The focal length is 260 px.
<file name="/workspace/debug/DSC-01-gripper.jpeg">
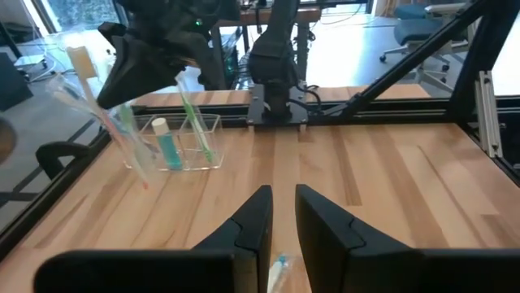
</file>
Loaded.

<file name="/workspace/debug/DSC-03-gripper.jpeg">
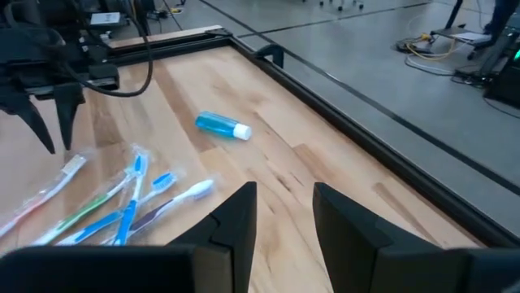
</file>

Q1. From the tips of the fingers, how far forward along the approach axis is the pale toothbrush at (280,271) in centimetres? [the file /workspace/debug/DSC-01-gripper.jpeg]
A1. The forward offset of the pale toothbrush at (280,271) from the gripper's fingertips along the gripper's pointing direction is 14.6 cm.

